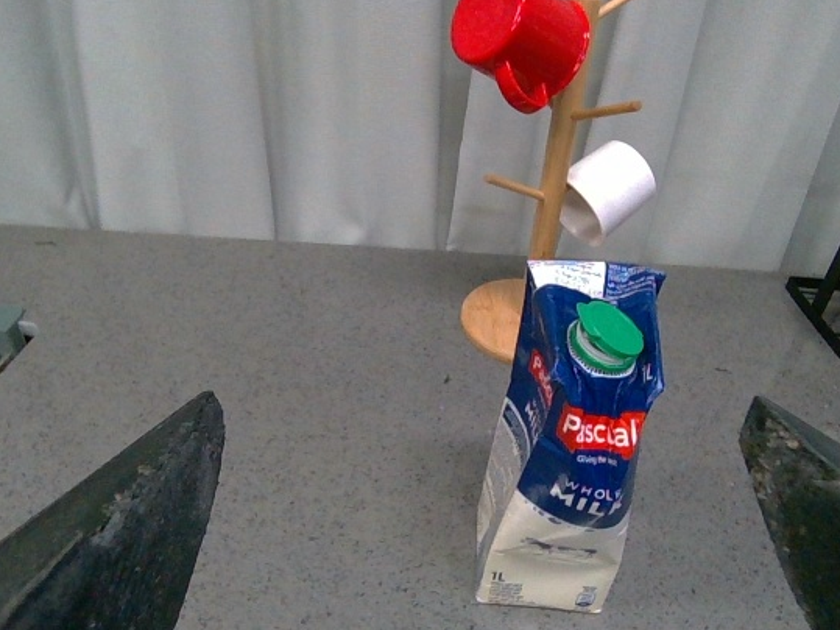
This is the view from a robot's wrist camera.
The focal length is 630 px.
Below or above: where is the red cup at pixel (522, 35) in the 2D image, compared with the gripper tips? In the 2D image, the red cup at pixel (522, 35) is above the gripper tips.
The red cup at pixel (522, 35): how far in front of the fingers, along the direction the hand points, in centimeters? 34.5 centimeters more.
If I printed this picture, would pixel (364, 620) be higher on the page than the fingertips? No.
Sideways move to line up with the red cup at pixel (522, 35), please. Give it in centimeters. For the red cup at pixel (522, 35): 5.6 centimeters right.
